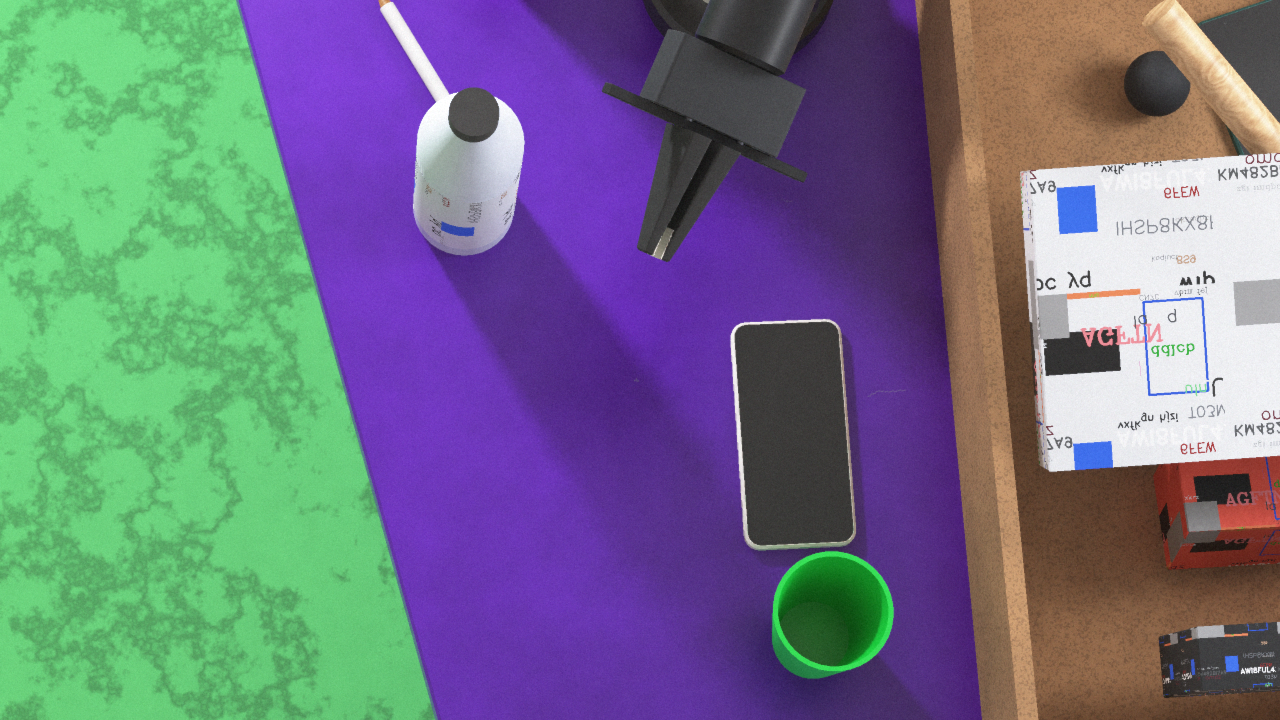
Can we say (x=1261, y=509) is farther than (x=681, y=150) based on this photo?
Yes

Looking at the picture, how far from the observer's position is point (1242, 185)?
7.242ft

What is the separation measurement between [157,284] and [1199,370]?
124.8 centimetres

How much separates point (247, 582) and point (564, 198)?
881 mm

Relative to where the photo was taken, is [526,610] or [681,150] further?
[526,610]

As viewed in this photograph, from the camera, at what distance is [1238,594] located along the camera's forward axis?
2338mm

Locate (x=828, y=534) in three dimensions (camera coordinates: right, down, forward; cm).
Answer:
(11.9, 11.0, 232.1)

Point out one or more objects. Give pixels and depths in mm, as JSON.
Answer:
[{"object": "cup", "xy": [830, 615], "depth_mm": 2313}, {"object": "pen", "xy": [413, 50], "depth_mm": 2372}]

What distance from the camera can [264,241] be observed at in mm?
3218

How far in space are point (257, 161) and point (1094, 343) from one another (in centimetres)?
120.3

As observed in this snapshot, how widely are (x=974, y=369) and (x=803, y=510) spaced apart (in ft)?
0.477

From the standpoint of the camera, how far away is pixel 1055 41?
2415 millimetres

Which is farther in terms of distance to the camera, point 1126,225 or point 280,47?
point 280,47

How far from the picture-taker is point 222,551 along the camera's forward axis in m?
3.151

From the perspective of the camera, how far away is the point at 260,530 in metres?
3.158

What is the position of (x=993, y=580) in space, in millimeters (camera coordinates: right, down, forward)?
(216, 134, 2246)

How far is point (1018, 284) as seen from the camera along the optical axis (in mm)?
2374

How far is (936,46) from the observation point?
2.347 meters
